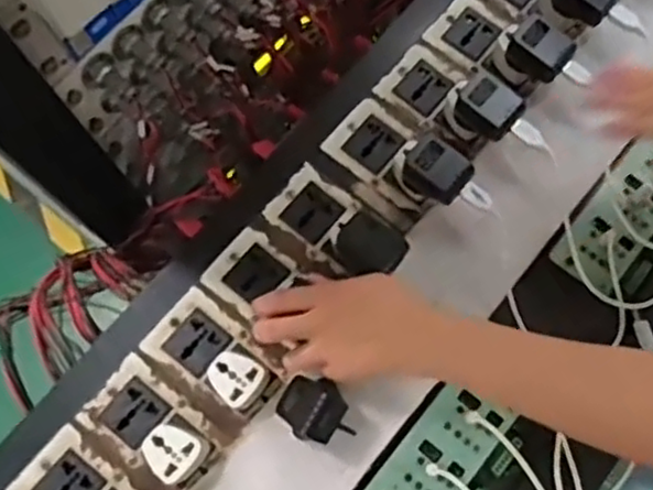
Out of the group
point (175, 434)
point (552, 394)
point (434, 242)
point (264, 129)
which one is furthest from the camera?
point (264, 129)

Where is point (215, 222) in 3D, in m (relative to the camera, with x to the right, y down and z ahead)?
(-0.095, -0.019, 0.657)

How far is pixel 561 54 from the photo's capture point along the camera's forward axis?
581 millimetres

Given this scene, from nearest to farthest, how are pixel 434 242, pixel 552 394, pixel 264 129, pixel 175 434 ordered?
pixel 552 394, pixel 175 434, pixel 434 242, pixel 264 129

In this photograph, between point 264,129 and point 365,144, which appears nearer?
point 365,144

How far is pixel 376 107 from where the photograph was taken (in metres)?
0.643

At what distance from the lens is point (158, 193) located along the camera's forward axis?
804 millimetres

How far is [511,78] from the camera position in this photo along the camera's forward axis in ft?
2.078

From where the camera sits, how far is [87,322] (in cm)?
64.4

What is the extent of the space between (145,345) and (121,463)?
0.090 meters

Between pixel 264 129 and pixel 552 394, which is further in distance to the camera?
pixel 264 129

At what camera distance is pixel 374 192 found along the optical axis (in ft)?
2.041

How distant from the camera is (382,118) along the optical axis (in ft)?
2.097

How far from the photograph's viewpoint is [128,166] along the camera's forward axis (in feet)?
2.402

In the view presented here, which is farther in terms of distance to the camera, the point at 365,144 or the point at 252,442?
the point at 365,144

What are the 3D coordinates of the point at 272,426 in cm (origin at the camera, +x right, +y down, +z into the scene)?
(-3.9, 13.9, 56.8)

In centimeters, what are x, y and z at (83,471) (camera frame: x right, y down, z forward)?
(-18.0, 17.1, 57.5)

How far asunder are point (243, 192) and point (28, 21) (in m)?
0.216

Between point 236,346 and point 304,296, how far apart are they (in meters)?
0.094

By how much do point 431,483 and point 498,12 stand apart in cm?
41.7

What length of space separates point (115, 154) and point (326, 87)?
20.6cm

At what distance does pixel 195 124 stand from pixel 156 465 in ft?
1.022

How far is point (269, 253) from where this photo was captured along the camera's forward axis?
0.610 meters
